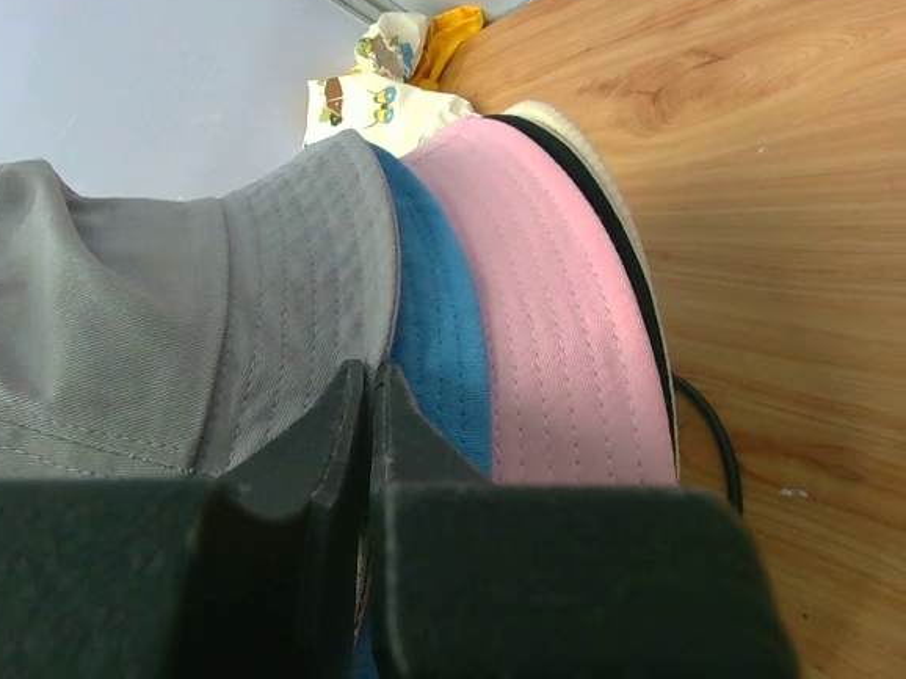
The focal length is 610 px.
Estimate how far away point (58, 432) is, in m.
0.138
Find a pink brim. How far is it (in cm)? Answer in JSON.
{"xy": [580, 416], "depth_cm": 14.0}
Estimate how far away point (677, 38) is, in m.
0.382
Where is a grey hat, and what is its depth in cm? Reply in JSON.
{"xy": [96, 337], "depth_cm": 14.9}
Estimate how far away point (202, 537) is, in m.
0.033
